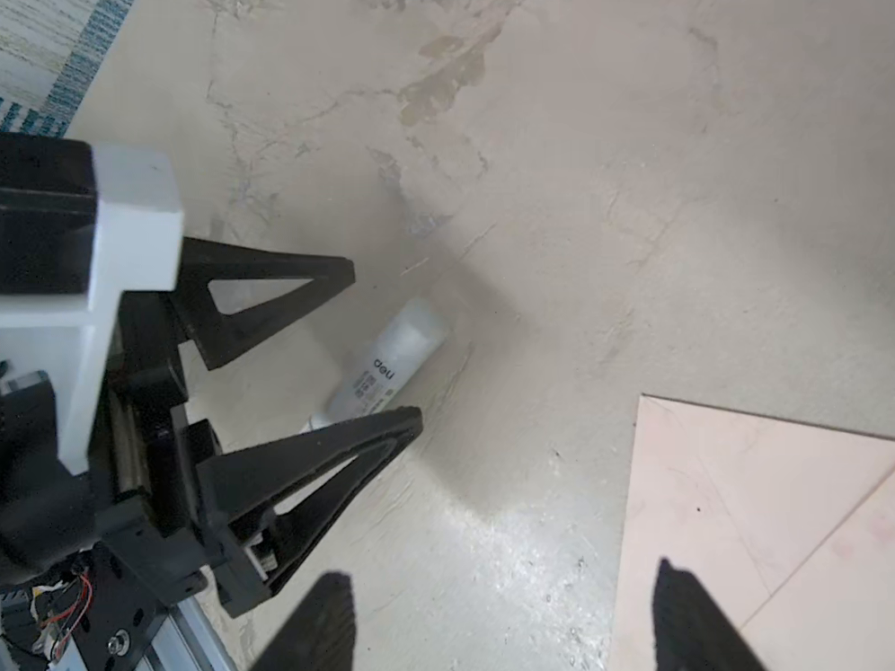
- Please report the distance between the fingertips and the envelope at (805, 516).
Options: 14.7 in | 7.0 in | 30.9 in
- 7.0 in
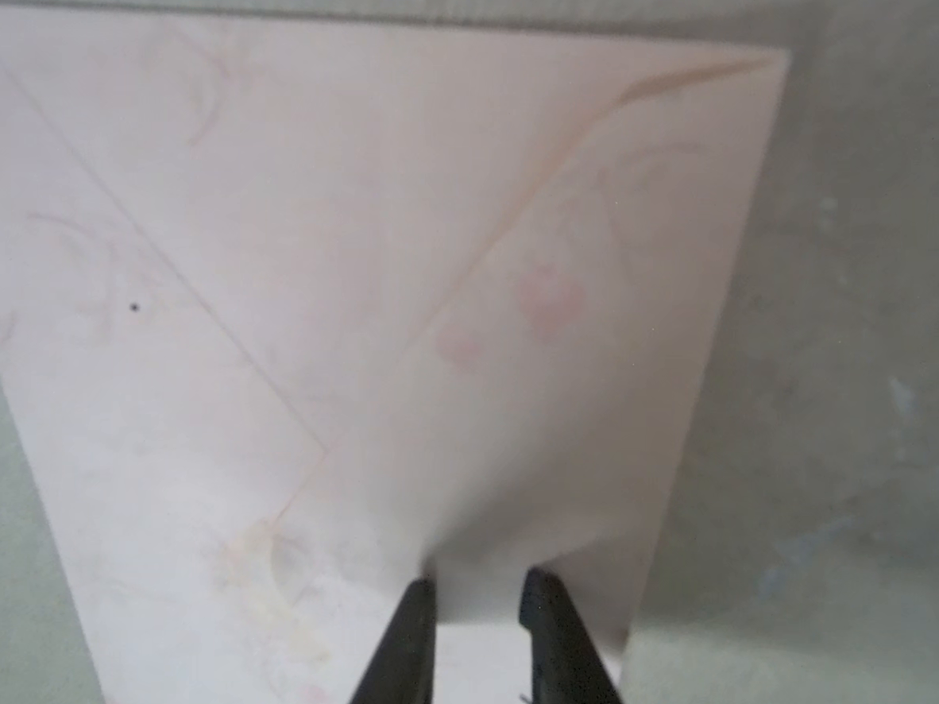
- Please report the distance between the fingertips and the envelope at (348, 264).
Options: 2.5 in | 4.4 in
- 2.5 in
